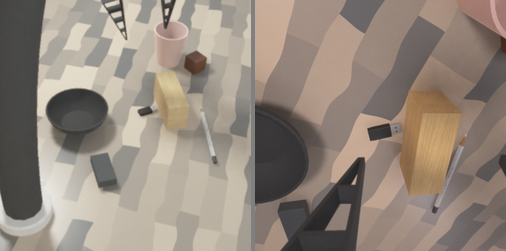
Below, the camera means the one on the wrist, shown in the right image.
Input: Estimate the real-world distance between the block near <427, 141> and the pencil near <449, 174>. Roughly is fine.
Output: 12 centimeters.
Input: Give the depth of the plug near <384, 131> relative to the camera. Roughly is fine.
Output: 26 centimeters.
Input: Which one's nearer, the bowl near <264, 155> or pixel <485, 177>?
Output: The bowl near <264, 155>.
Input: Give me the direct distance from the bowl near <264, 155> to the plug near <384, 131>. Roughly is fine.
Output: 13 centimeters.
Input: Quick check: how far is pixel <455, 37> from pixel <465, 173>? Roughly is fine.
Output: 19 centimeters.
